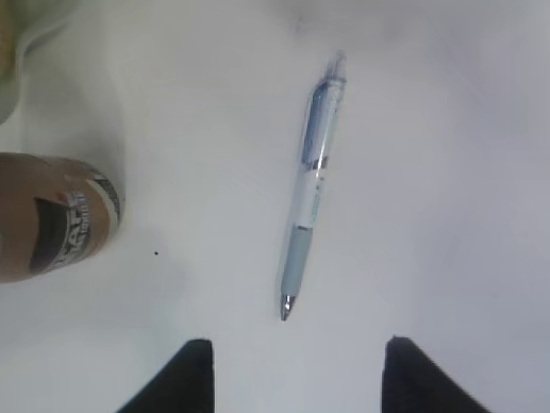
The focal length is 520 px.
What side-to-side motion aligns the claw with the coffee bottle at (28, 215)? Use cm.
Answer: 10.8 left
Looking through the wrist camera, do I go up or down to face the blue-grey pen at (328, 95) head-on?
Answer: up
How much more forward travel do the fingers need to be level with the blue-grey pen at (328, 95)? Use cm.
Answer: 19.2
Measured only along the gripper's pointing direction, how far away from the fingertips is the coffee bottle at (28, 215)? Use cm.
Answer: 9.9
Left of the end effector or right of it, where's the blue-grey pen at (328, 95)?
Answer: right
